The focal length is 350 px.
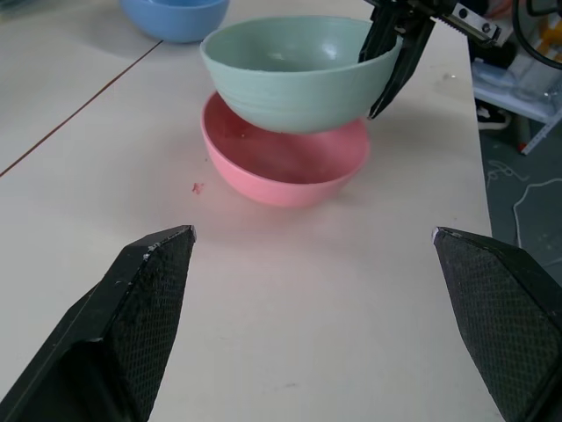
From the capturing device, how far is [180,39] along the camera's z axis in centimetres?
37.7

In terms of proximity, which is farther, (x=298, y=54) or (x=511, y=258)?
(x=298, y=54)

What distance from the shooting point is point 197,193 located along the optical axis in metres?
0.26

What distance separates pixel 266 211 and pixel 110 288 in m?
0.20

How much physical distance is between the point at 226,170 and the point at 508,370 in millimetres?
191

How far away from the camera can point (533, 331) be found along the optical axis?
63 millimetres

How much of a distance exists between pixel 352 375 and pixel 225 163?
0.498 feet

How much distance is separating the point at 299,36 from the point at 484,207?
22.3cm

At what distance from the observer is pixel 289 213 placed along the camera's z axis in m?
0.27

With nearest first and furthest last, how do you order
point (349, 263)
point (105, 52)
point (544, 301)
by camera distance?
1. point (544, 301)
2. point (349, 263)
3. point (105, 52)

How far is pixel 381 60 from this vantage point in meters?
0.20

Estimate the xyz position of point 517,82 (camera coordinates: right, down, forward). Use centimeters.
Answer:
(92.3, -50.6, 133.3)

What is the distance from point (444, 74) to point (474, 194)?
0.706 feet

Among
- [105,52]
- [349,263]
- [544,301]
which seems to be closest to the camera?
[544,301]

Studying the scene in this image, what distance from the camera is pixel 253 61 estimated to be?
29.0 cm

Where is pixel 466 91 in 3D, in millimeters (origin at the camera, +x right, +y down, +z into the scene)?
(237, -153, 437)

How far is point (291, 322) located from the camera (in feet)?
0.71

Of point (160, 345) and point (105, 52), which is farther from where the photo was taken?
point (105, 52)

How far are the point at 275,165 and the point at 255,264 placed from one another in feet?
0.30

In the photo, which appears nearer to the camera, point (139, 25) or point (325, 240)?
point (325, 240)

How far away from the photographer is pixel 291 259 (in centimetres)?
24.3

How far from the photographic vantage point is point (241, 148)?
29.3 centimetres

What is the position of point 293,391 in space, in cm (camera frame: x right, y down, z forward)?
(0.7, 10.0, 19.2)
